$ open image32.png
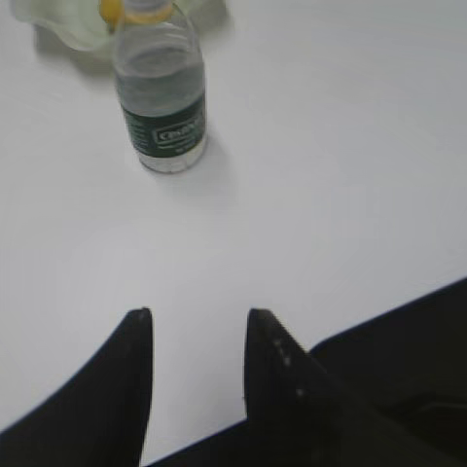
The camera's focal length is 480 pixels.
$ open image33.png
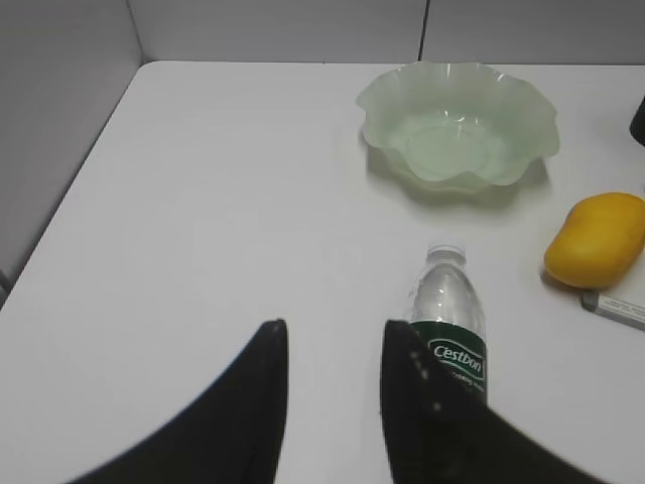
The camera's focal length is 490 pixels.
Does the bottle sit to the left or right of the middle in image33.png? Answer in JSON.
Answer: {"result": "right"}
